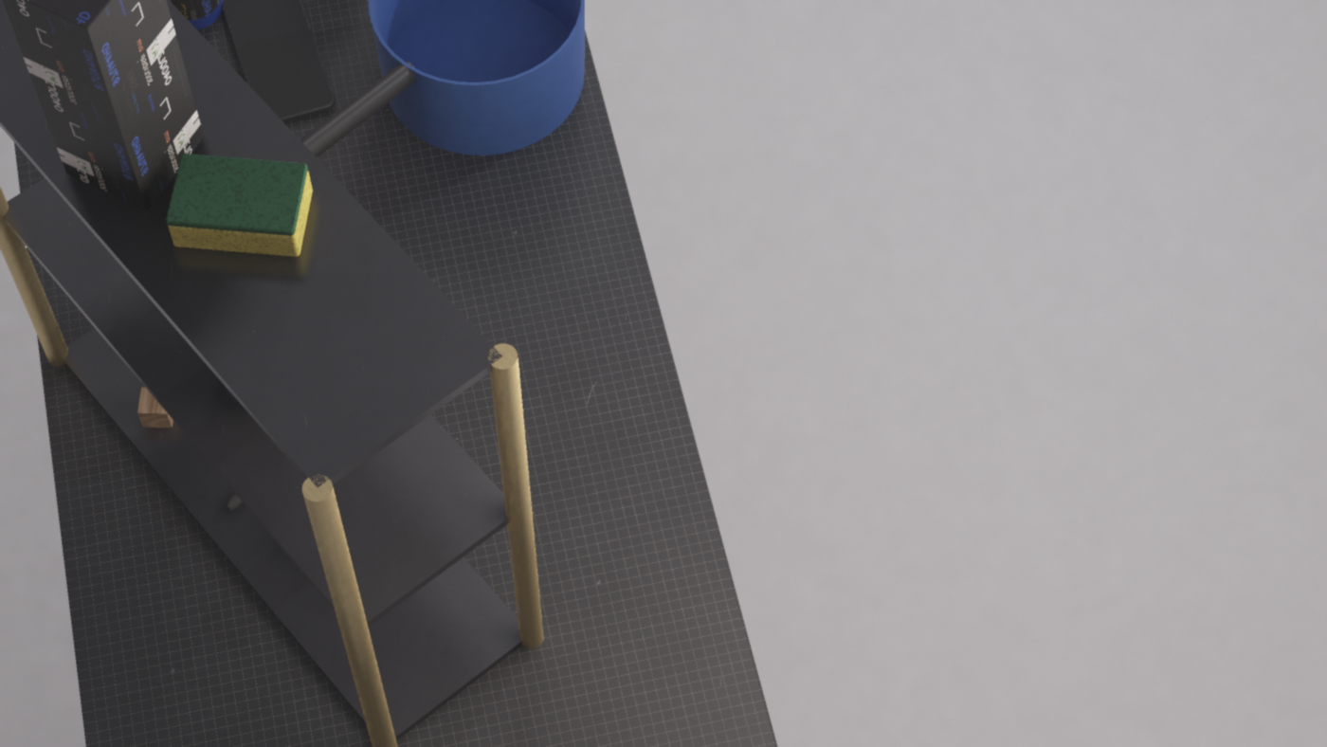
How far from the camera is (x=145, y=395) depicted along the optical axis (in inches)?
82.86

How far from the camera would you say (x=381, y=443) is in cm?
158.5

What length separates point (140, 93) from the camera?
62.64 inches

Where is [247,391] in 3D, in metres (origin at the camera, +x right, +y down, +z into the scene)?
(-0.277, 0.012, 1.603)

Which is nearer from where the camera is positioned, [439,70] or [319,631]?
[319,631]

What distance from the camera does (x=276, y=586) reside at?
6.704ft

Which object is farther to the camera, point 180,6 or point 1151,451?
point 1151,451

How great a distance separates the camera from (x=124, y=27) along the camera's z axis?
153.5cm

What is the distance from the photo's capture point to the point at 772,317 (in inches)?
124.01

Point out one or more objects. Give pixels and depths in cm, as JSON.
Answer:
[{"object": "sponge", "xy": [240, 205], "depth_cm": 163.7}]

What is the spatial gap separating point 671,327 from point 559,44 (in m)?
0.854

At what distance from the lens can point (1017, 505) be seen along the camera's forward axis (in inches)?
118.74

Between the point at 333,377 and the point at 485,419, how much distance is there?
53.1 centimetres

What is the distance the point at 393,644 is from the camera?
2.018 m

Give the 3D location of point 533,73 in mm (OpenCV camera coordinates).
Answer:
(-118, -273, 2184)

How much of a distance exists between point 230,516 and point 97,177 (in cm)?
48.4

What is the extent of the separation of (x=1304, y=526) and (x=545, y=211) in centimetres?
123.5

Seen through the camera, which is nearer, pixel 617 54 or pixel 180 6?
pixel 180 6
